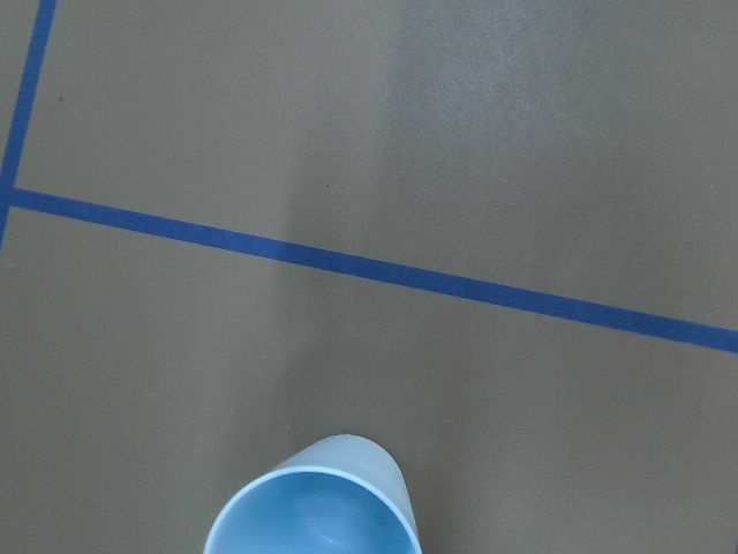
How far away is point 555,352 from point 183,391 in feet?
0.599

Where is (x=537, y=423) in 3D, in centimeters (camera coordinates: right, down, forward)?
(7.9, 6.9, 24.9)

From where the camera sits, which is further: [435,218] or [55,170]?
[55,170]

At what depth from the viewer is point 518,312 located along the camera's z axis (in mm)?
251

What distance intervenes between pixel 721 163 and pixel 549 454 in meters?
0.155

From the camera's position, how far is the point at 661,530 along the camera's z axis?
24.2 cm

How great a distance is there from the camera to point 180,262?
0.270m

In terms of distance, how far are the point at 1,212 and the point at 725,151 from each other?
0.361m

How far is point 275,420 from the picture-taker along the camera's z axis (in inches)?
10.32

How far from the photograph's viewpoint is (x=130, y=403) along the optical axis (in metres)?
0.270

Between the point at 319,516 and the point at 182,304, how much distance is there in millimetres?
124

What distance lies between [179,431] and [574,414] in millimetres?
192

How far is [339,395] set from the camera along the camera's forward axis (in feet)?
0.850

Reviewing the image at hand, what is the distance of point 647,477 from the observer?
0.243 metres

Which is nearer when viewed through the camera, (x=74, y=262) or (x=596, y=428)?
(x=596, y=428)

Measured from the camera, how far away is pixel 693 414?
0.241m

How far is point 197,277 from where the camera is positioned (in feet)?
0.880

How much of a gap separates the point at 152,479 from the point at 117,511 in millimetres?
26

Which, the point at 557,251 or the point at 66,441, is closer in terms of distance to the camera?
the point at 557,251

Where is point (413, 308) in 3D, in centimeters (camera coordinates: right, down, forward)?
(2.1, 1.6, 25.6)

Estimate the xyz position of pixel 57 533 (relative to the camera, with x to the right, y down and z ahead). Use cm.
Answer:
(-16.1, 13.3, 27.3)
